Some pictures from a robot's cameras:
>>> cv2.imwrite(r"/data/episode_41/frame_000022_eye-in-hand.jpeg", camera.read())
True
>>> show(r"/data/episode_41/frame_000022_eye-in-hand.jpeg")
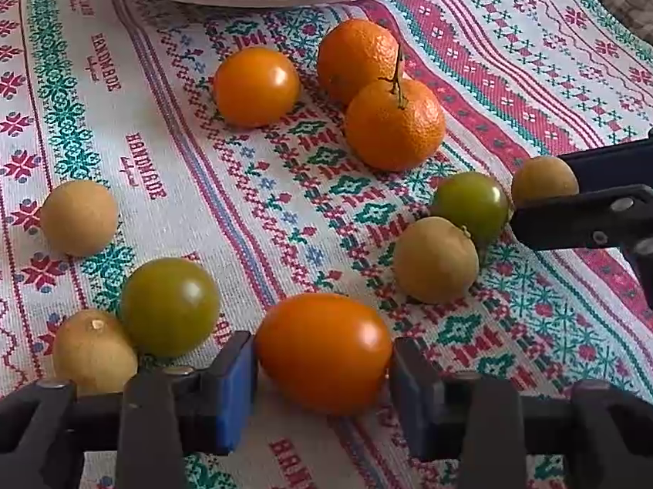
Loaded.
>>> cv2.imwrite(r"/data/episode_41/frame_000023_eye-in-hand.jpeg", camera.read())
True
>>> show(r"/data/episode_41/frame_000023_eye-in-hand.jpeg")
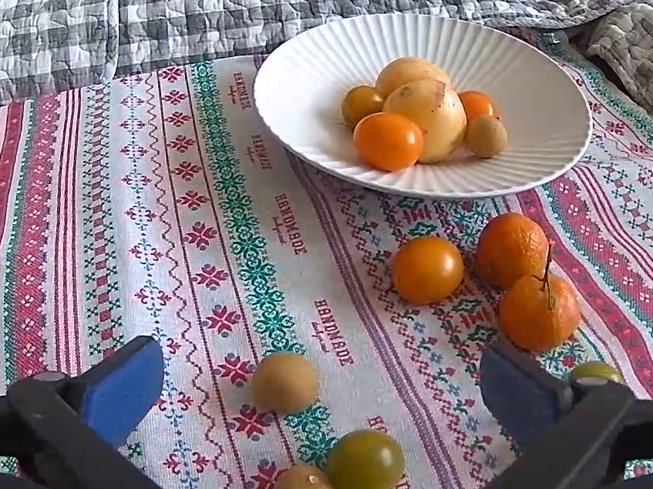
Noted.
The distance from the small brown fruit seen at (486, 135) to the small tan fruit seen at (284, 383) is 18.8 centimetres.
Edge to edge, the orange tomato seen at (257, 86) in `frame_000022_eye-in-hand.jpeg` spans 3.5 centimetres.
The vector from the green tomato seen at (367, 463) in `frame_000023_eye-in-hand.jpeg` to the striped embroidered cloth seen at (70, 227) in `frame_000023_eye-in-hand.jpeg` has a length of 21.2 centimetres.
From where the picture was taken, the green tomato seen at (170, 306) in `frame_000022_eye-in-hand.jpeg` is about 15.6 centimetres away.
